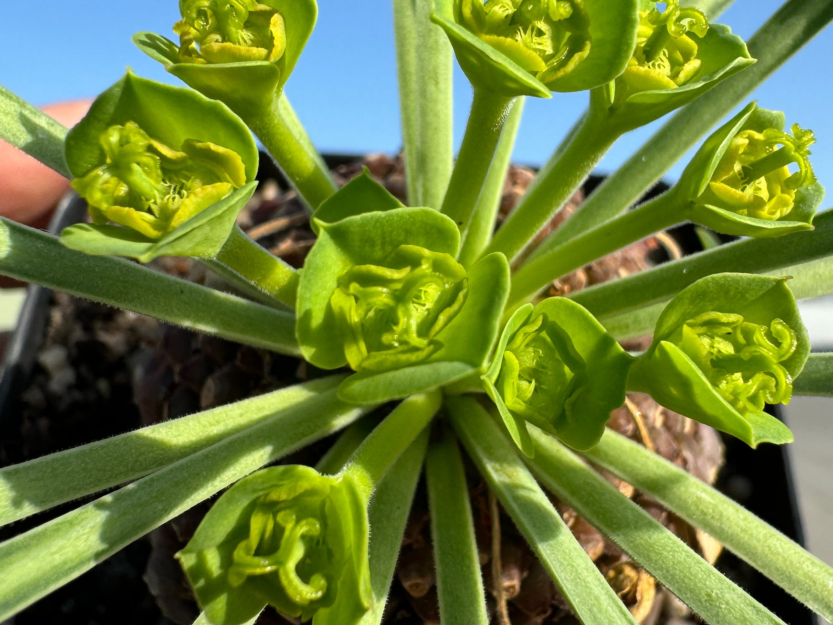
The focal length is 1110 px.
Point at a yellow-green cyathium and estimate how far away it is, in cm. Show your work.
Position in the image: (159, 170)
Edge pixels: (73, 186), (256, 153)
Apparent size = √((256 − 73)² + (186 − 153)²) = 186 px
True size ≈ 1.5 cm
Distance = focal length × true size ÷ apparent size = 1110 × 1.5 ÷ 186 = 9.0 cm
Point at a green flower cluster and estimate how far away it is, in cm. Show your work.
Position in the image: (285, 553)
Edge pixels: (181, 550), (367, 555)
Apparent size = √((367 − 181)² + (555 − 550)²) = 186 px
True size ≈ 1.5 cm
Distance = focal length × true size ÷ apparent size = 1110 × 1.5 ÷ 186 = 9.0 cm
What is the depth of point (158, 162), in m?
0.091
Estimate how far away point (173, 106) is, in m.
0.089
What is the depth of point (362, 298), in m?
0.090
